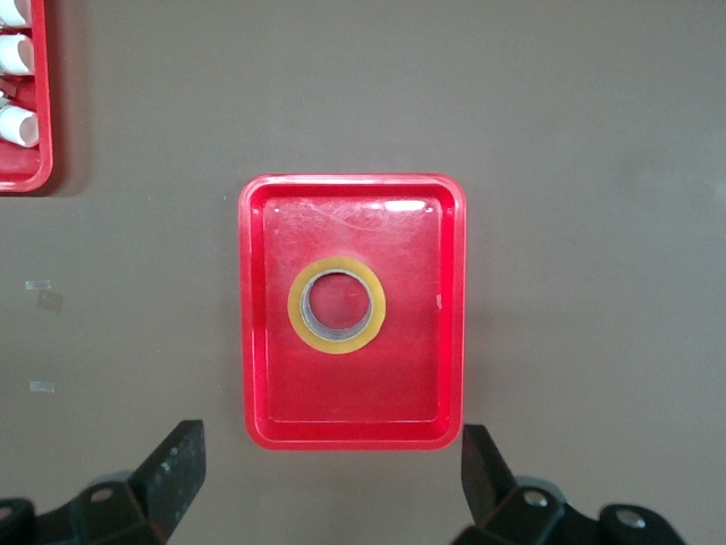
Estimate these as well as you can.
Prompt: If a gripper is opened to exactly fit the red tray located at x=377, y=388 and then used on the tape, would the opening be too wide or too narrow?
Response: too wide

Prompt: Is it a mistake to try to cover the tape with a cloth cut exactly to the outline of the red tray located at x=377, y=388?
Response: no

